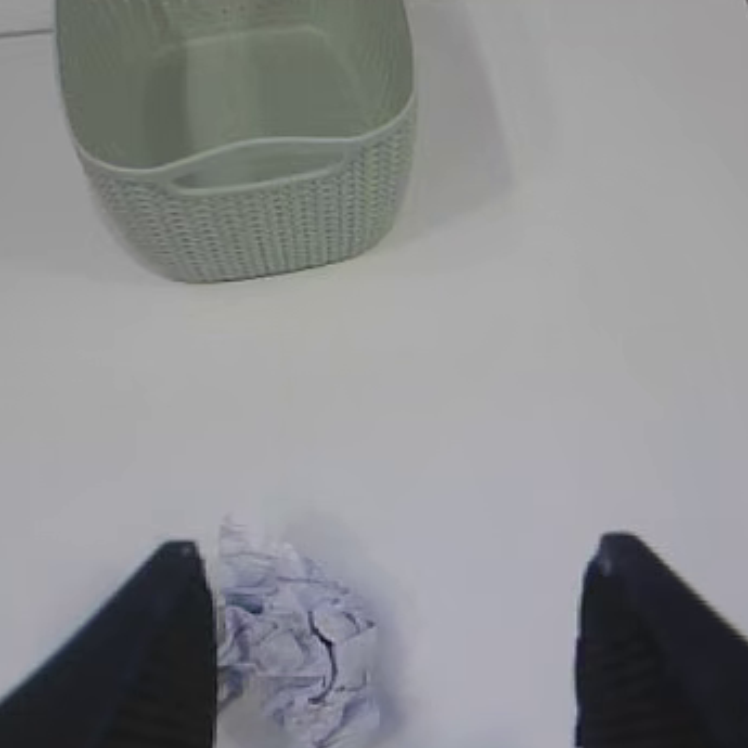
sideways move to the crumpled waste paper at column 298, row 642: left 28 mm
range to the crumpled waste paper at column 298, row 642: 365 mm
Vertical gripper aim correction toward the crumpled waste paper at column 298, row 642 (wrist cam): down
